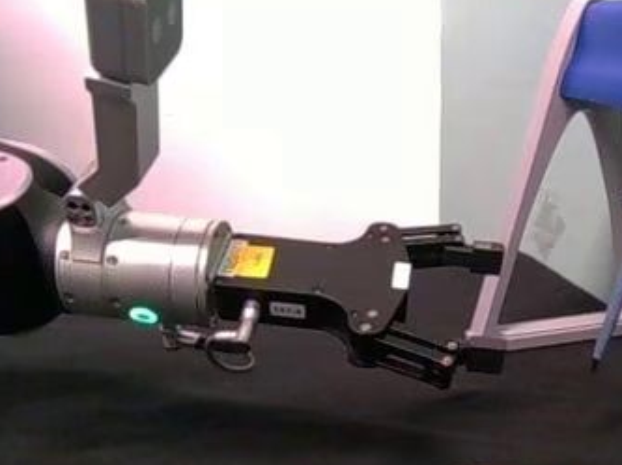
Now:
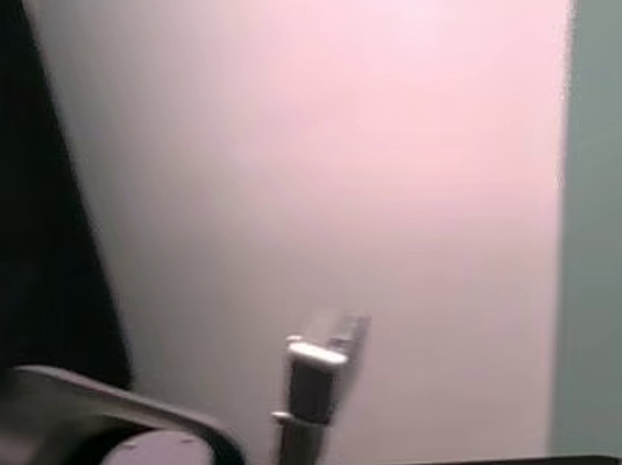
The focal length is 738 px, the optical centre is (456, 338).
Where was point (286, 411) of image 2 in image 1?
[92, 71]
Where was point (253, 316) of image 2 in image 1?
hidden
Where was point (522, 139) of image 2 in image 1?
out of view
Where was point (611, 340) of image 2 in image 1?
[493, 131]
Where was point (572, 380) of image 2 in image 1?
[457, 183]
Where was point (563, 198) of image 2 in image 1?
out of view
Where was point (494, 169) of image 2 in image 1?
out of view
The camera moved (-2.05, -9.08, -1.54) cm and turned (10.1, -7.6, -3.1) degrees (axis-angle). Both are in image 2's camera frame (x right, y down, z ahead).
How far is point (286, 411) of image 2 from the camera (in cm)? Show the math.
Same point in image 1: (92, 71)
Lens distortion: small
Without the rotation = (92, 71) rotated by (-10.1, 7.6, 3.1) degrees = (230, 206)
Disparity in y = 206 - 411 = -205 px
Pixels from centre = 206 - 338 = -132 px
Depth = (focal length × move down - pixels from centre × move ahead) / disparity = (738 × (-9.08) - (-132) × (-1.54)) / (-205) = (-6701.04 - 203.28) / (-205) = -6904.32 / (-205) = 33.7 cm
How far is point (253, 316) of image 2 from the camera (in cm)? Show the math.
Same point in image 1: hidden, so can't triangulate
Depth by eye ≈ 105.7 cm
